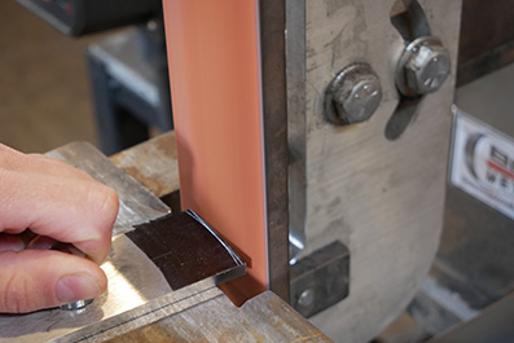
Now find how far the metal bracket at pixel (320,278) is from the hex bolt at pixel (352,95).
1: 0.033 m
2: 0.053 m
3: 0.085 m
3
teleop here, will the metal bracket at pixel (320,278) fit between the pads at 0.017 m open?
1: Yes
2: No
2
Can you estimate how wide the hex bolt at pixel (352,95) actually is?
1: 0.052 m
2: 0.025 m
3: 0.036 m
2
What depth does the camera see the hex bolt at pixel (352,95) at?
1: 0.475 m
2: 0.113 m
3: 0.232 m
1
